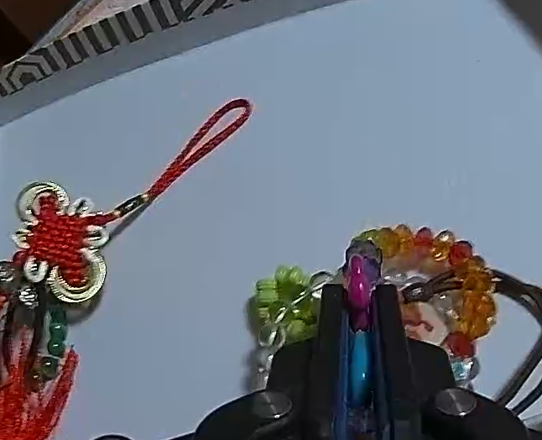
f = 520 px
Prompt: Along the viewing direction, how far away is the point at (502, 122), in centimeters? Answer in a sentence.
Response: The point at (502, 122) is at a depth of 18 centimeters.

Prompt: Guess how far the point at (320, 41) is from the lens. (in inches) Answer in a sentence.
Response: The point at (320, 41) sits 9 inches from the camera.

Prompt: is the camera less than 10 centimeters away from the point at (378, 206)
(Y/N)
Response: N

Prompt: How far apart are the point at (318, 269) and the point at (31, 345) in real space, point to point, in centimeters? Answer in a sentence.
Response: The Euclidean distance from the point at (318, 269) to the point at (31, 345) measures 11 centimeters.

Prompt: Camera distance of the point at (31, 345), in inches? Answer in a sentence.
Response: The point at (31, 345) appears at a camera distance of 7 inches.

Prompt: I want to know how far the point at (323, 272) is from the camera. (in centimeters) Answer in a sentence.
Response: The distance between the lens and the point at (323, 272) is 16 centimeters.

